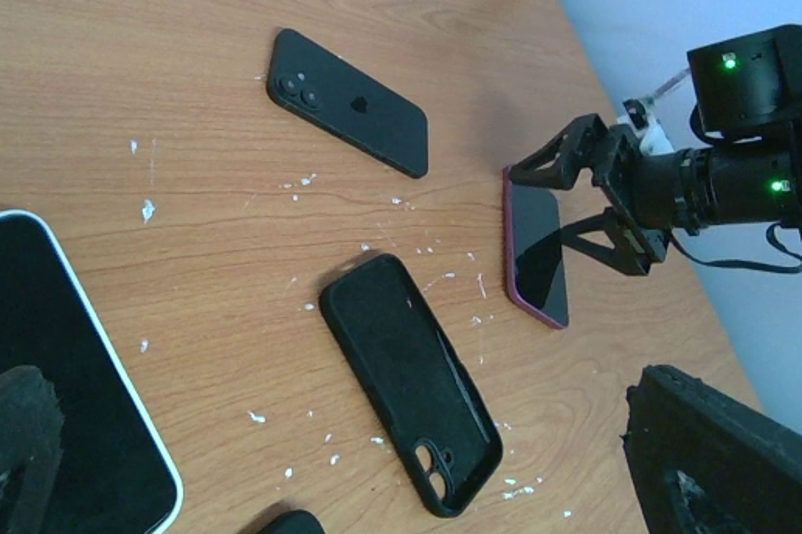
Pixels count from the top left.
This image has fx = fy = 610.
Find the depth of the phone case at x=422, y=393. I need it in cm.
37.7 cm
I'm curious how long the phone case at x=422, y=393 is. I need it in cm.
15.4 cm
